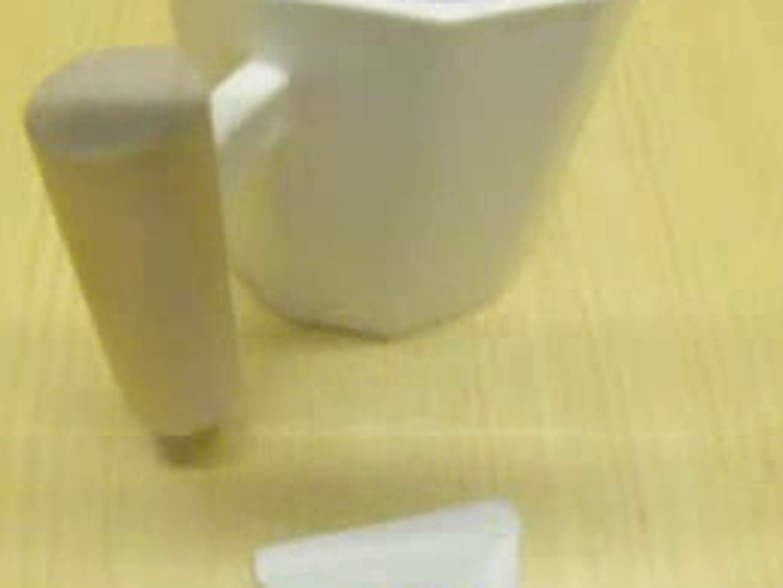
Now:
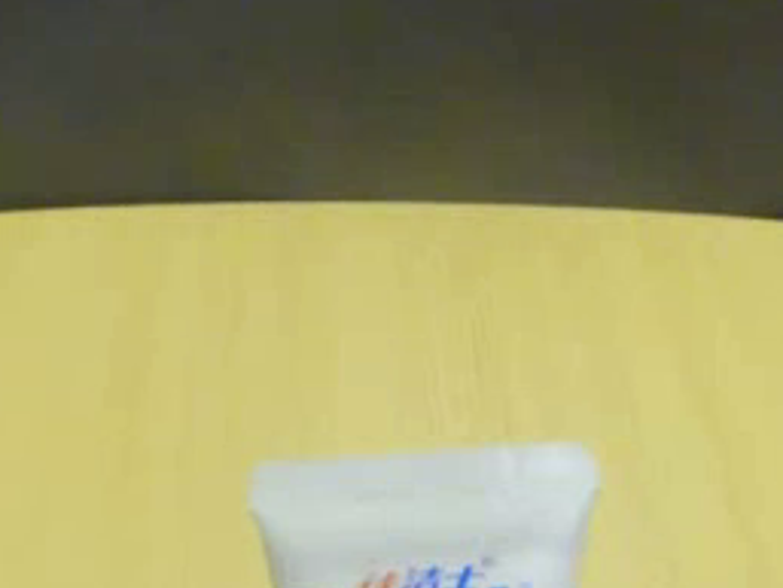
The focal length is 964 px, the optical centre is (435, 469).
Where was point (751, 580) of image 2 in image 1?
out of view
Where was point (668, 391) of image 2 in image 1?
out of view
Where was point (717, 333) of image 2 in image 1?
out of view
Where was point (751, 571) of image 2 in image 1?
out of view
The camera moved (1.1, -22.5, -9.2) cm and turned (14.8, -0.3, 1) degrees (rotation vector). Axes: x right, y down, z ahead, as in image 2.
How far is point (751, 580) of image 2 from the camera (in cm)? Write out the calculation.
Same point in image 1: out of view, so can't triangulate
Depth ≈ 47.2 cm
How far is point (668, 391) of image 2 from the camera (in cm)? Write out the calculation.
Same point in image 1: out of view, so can't triangulate
Depth ≈ 55.1 cm
